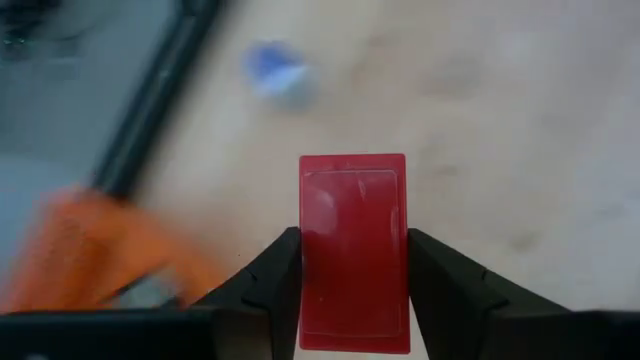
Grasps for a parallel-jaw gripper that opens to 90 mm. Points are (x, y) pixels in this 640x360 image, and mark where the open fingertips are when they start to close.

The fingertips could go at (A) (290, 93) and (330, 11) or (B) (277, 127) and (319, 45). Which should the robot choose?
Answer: B

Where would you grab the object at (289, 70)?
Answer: [[278, 121], [301, 50]]

